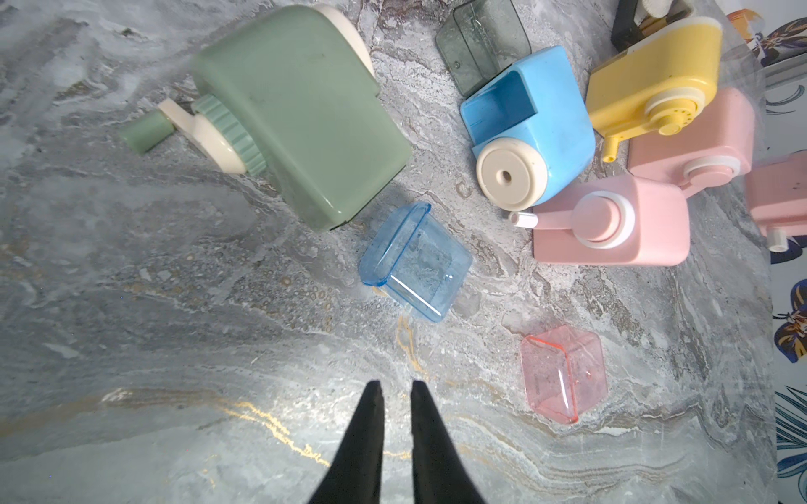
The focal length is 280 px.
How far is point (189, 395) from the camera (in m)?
0.134
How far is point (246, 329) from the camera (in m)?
0.145
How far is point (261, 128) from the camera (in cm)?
10.5
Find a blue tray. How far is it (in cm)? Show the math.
Pixel: (417, 261)
Edges: (396, 300), (440, 223)
Size in pixels = √((440 - 396)² + (300 - 223)²) = 89 px
Physical size ≈ 5.0 cm
Distance from the camera = focal length · physical size / size in pixels = 280 · 5.0 / 89 = 15.7 cm
